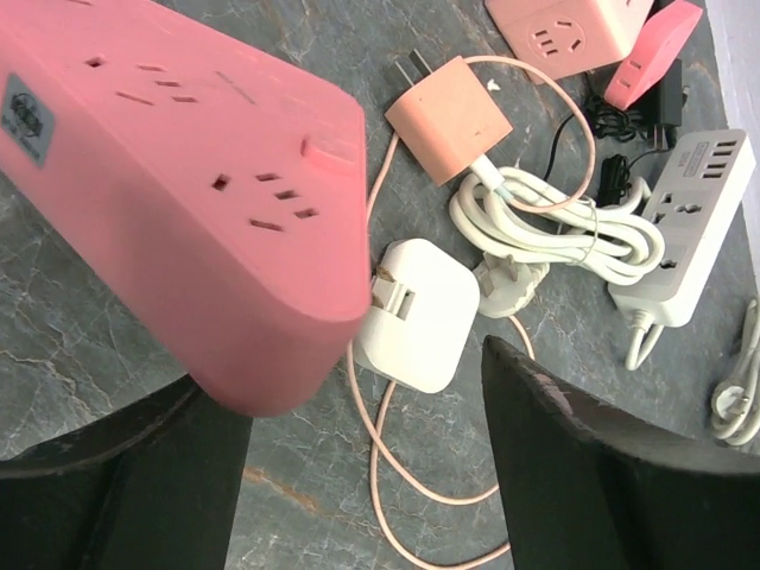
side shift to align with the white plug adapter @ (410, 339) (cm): right: 2
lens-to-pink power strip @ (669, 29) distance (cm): 30
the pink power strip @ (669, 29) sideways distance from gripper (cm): right: 18
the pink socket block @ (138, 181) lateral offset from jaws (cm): left: 4
